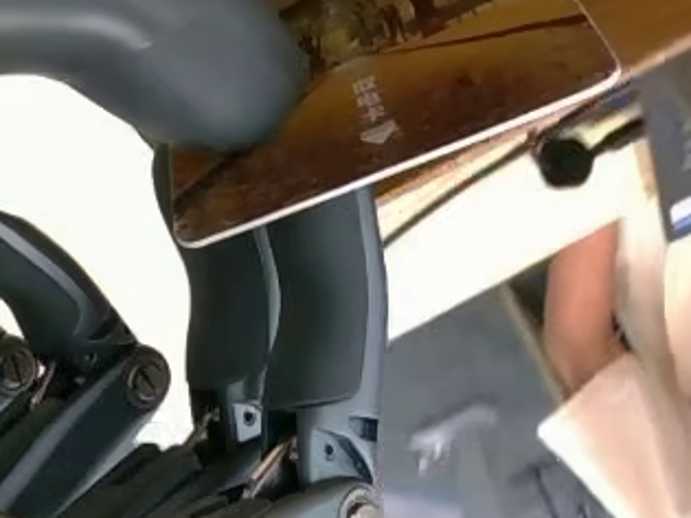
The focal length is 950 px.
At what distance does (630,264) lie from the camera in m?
0.988

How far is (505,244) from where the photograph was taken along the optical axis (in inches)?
21.48

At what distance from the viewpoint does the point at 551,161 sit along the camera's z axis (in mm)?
442

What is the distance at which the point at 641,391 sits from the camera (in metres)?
0.954

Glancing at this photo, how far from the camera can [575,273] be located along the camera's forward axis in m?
1.008

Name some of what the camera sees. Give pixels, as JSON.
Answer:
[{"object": "room key", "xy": [398, 53]}]
